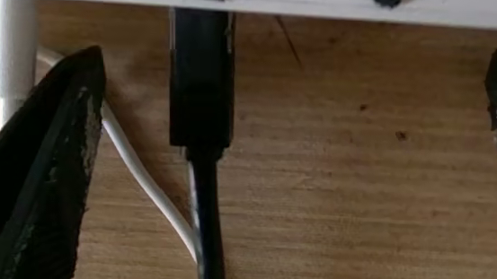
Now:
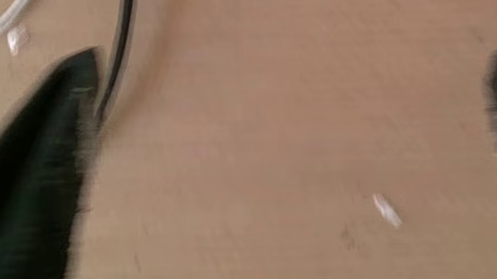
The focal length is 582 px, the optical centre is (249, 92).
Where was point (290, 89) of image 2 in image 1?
out of view
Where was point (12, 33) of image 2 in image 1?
out of view
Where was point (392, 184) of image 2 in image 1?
out of view
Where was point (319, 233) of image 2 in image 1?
out of view
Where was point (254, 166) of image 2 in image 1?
out of view
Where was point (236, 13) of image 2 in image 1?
out of view
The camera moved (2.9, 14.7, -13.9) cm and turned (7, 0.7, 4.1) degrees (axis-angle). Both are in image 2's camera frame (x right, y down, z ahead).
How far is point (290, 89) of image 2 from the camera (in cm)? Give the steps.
Same point in image 1: out of view, so can't triangulate
Depth ≈ 28.0 cm
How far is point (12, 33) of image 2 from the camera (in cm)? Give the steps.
Same point in image 1: out of view, so can't triangulate
Depth ≈ 27.8 cm
